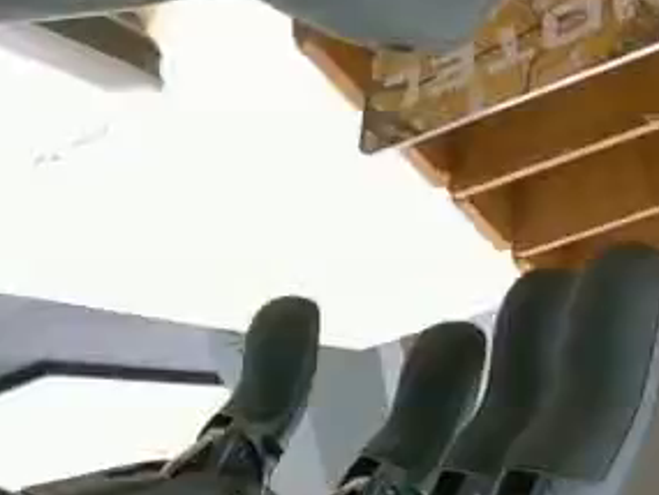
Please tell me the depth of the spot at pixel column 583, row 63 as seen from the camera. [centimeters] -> It's 13.3 cm away.
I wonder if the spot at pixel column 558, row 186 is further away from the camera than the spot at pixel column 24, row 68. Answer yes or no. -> No.
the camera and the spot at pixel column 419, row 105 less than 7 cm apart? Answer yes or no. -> No.
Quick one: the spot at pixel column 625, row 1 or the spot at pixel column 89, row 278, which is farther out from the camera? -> The spot at pixel column 89, row 278 sits farther back.
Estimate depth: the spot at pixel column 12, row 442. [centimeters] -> The camera is 335.0 cm from the spot at pixel column 12, row 442.
